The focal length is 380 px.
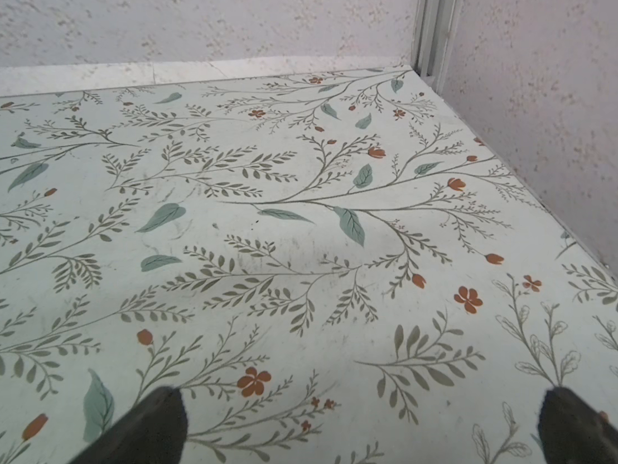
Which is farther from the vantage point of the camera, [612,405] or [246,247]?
[246,247]

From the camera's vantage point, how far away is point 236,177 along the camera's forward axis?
1.001 ft

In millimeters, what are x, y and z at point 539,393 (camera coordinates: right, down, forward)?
(117, 76, 179)

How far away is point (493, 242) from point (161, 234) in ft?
0.737

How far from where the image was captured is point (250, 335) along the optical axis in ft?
0.699

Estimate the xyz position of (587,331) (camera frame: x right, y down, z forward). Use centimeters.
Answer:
(16.0, 5.4, 19.8)

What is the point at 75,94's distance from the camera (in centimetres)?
40.1

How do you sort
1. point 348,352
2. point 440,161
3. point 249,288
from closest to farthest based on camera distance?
point 348,352 → point 249,288 → point 440,161

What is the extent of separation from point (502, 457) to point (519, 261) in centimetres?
11.6

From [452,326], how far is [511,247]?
3.08 inches

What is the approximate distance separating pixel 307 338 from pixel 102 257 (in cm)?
13.8

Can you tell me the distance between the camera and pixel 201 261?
0.249 m

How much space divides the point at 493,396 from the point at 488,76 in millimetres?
334

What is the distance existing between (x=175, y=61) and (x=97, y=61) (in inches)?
3.08

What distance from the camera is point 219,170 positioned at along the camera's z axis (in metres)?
0.310

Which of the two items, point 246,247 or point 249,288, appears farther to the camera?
point 246,247

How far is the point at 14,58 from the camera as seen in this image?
422mm

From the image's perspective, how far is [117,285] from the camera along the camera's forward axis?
0.240 m

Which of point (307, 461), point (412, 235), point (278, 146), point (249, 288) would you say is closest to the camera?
point (307, 461)

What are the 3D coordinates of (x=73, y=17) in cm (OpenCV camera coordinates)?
(-23.7, -20.8, 40.6)

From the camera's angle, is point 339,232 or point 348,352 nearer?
point 348,352

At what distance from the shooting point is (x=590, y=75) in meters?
0.263

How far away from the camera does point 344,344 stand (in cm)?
20.5
